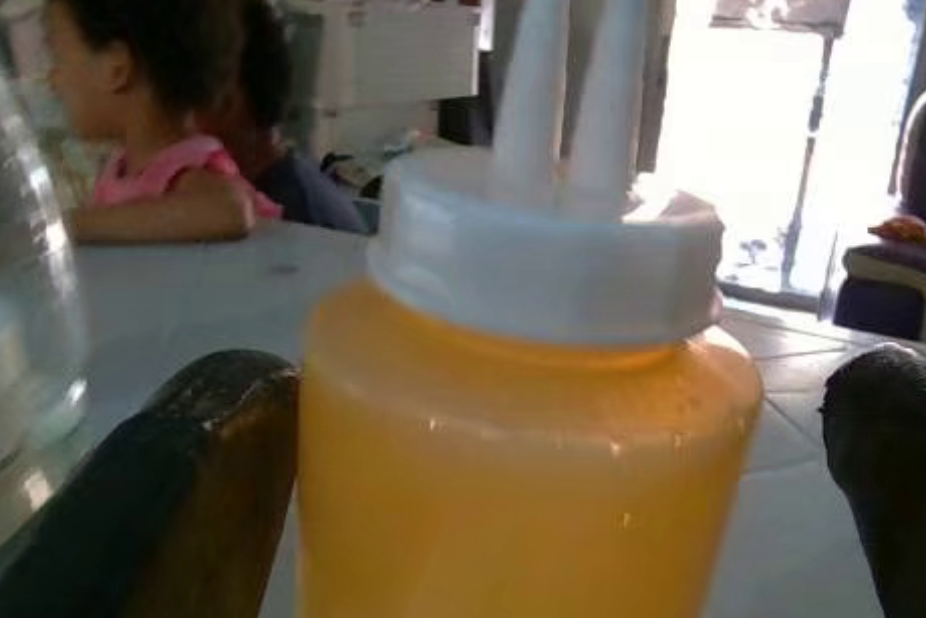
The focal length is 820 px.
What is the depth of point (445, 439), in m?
0.071
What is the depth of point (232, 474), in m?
0.075
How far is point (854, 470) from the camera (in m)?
0.093
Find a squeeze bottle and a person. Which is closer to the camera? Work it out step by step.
Squeeze bottle: at (514, 534), depth: about 7.5 cm
Person: at (133, 91), depth: about 86.5 cm
Compare the depths: 7.5 < 86.5
Answer: squeeze bottle
